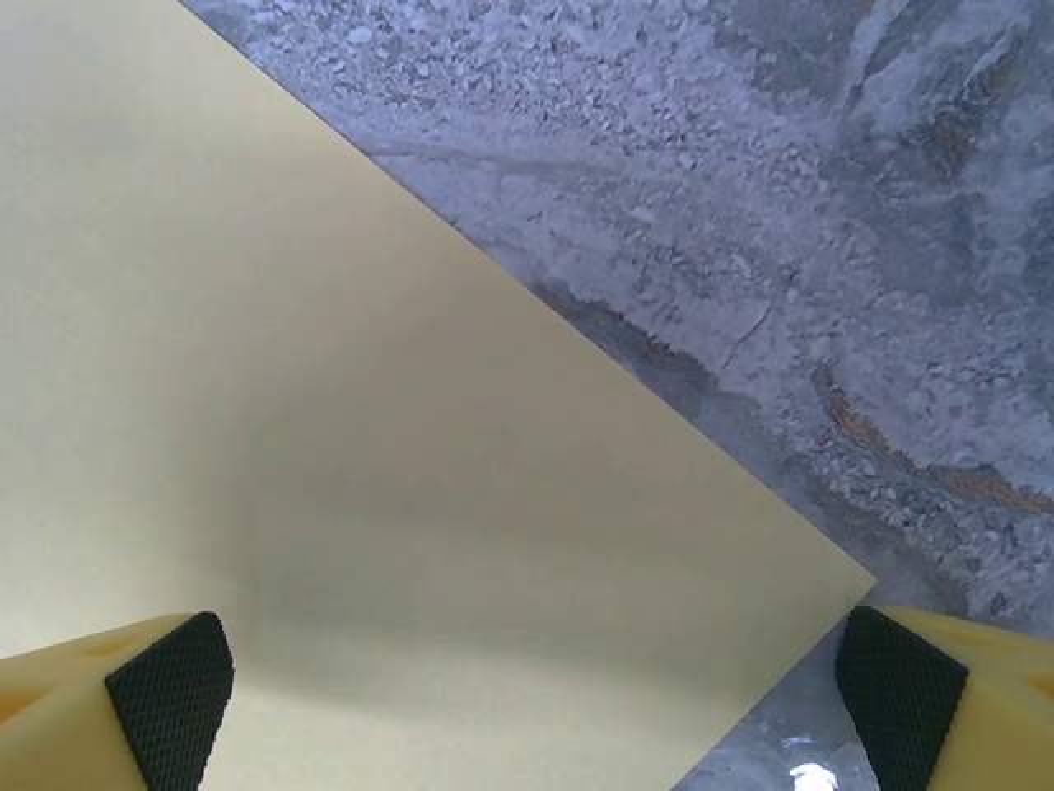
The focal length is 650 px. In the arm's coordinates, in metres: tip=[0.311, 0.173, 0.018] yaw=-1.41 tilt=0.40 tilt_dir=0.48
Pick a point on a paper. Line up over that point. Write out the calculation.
Paper: pixel (290, 416)
Spot straight below the gripper: (541, 623)
Gap right in the image: about -0.039 m
Gap up in the image: about 0.033 m
Image right, in the arm's axes = (cos(yaw), sin(yaw)) = (cos(-1.41), sin(-1.41)) = (0.160, -0.987)
Image up, in the arm's axes = (-sin(yaw), cos(yaw)) = (0.987, 0.160)
Move = gap right * image right + gap up * image up = -0.039 * (0.160, -0.987) + 0.033 * (0.987, 0.160) = (0.026, 0.044) m
Target = tip + move = (0.311, 0.173) + (0.026, 0.044) = (0.337, 0.217) m
Length of the move = sqrt(0.026^2 + 0.044^2) = 0.051 m
Lined up before the move (within 0.02 m)? 0.051 >= 0.02, so no
